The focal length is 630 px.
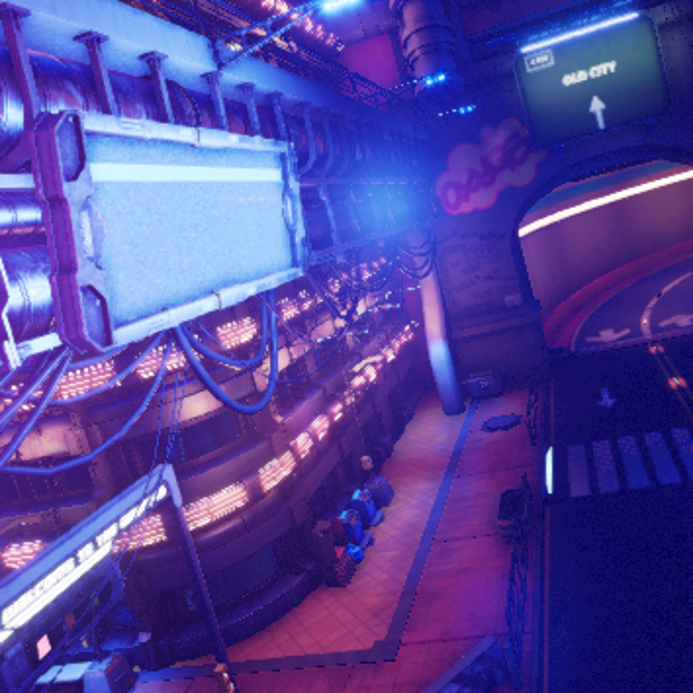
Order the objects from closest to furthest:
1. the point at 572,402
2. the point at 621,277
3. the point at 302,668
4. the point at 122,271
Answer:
the point at 122,271
the point at 302,668
the point at 572,402
the point at 621,277

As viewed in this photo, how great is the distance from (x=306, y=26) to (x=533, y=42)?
44.3 ft

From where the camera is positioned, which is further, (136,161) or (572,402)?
(572,402)

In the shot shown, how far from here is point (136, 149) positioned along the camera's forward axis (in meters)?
9.29

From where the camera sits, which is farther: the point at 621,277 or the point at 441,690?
the point at 621,277

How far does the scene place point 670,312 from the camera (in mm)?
42970

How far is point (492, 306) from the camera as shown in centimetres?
3680

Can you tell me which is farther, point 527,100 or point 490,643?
point 527,100

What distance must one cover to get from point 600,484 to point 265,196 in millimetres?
17200

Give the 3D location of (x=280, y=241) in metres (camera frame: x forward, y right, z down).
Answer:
(13.93, -1.40, -2.39)

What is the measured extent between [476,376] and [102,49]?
2935 centimetres

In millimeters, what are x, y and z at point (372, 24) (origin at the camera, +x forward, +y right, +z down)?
(36030, 1636, -19716)

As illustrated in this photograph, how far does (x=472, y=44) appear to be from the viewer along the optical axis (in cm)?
3637

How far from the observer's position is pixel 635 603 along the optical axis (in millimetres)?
16909

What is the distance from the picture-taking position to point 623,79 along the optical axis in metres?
30.6

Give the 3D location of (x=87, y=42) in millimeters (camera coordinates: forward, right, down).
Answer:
(9395, -3873, -4626)

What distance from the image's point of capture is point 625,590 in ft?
57.5

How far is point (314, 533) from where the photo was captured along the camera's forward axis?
22.0m

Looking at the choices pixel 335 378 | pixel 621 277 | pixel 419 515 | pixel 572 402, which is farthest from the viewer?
pixel 621 277

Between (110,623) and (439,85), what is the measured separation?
26.4 metres

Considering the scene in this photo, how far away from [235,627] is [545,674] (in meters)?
9.62

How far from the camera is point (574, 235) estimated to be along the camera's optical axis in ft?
180

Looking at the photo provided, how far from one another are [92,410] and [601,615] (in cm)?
1546
